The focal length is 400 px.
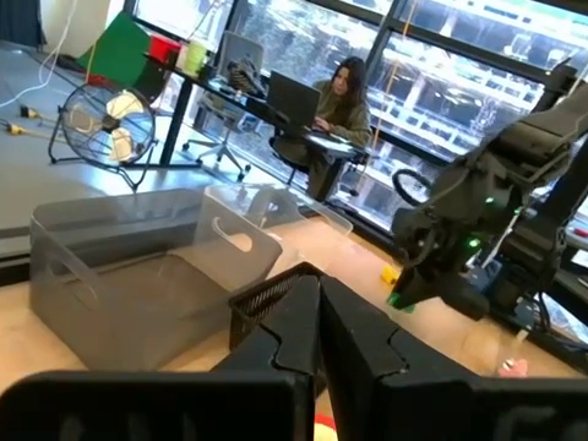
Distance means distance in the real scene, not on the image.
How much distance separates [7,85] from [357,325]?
13.450ft

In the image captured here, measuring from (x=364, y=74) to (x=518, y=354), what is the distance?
232.3 centimetres

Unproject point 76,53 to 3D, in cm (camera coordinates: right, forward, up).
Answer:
(-222.8, 395.4, 171.3)

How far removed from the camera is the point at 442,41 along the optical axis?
126.44 inches

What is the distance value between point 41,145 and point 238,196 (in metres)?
2.672

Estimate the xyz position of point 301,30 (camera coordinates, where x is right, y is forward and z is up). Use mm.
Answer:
(69, 3664, 1756)

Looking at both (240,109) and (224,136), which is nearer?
(240,109)

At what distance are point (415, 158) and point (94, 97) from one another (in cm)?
251.7

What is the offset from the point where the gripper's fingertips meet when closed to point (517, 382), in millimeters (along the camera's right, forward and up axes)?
(15, -73, 5)

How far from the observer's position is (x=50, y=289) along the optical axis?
0.290 meters

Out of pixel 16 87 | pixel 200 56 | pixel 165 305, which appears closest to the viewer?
pixel 165 305

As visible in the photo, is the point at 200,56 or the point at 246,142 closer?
the point at 200,56

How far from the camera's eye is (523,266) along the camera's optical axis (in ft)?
2.210

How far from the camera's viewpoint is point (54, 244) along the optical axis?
0.277 meters

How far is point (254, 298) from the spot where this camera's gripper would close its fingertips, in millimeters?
281

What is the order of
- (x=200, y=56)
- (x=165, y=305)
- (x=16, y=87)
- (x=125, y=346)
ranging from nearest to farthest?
(x=125, y=346), (x=165, y=305), (x=200, y=56), (x=16, y=87)

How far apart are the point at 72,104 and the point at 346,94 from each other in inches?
69.00

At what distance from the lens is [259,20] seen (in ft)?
12.525

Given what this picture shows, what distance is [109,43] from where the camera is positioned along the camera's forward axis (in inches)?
135.98

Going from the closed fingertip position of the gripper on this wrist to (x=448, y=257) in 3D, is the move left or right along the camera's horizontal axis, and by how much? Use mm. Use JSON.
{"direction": "right", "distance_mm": 183}

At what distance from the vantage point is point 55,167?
2410mm

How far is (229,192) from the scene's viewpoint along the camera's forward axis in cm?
52.9

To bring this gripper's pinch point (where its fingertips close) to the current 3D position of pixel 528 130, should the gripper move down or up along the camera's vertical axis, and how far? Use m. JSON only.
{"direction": "up", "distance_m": 0.125}

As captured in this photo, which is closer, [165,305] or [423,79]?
[165,305]

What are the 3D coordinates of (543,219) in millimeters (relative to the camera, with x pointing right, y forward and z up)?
(405, 658, 1)

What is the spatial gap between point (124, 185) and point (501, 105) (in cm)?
284.9

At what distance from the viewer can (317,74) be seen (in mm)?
3646
